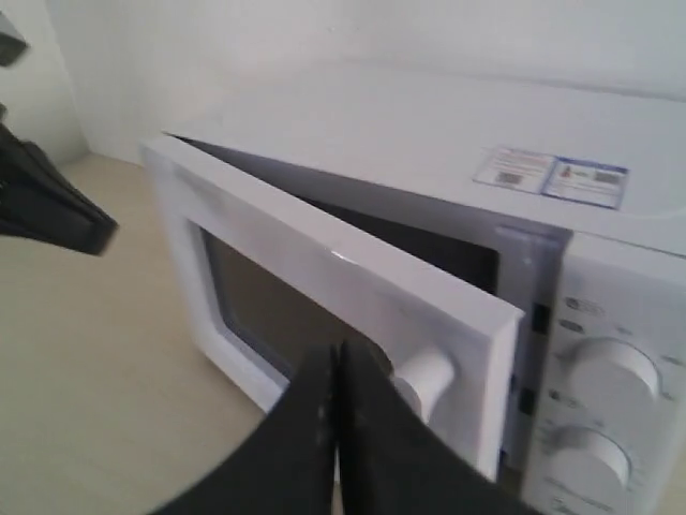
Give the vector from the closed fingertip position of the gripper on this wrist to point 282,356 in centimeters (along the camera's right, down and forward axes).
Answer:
(-5.7, 8.7, 39.7)

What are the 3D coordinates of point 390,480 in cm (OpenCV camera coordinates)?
(0.6, 3.0, 6.6)

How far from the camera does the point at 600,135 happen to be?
438 mm

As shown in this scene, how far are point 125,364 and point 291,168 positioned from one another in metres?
0.334

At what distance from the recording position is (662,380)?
0.300 meters

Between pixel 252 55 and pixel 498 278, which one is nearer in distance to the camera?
pixel 498 278

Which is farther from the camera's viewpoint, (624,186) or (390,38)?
(390,38)

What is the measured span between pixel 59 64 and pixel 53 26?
0.070m

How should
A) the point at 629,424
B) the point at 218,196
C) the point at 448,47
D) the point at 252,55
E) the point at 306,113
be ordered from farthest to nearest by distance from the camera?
1. the point at 252,55
2. the point at 448,47
3. the point at 306,113
4. the point at 218,196
5. the point at 629,424

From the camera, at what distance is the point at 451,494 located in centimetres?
6.3

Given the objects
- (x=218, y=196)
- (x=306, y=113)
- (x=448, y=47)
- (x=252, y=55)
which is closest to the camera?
(x=218, y=196)

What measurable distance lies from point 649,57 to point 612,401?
36.5 centimetres

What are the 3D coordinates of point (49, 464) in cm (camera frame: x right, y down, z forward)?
(-27.2, 21.3, 49.7)

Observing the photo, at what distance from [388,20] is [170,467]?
0.539 meters

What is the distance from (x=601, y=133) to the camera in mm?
442

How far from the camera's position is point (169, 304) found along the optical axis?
691mm

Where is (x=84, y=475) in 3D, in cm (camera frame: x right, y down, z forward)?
(-23.4, 21.9, 48.6)

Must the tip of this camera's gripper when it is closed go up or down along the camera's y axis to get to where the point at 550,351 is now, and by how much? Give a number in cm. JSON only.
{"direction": "down", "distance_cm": 4.0}

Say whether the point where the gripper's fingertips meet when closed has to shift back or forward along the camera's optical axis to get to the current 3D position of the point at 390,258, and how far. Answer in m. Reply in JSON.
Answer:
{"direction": "forward", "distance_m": 0.180}

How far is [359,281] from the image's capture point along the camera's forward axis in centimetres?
30.3

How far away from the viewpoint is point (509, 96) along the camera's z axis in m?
0.536

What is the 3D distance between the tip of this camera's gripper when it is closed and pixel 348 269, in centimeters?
18.6

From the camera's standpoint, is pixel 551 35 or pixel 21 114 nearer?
pixel 551 35

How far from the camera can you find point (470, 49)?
0.604 meters

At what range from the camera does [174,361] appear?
0.604 meters

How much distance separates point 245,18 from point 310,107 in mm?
293

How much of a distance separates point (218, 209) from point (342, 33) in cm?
37.8
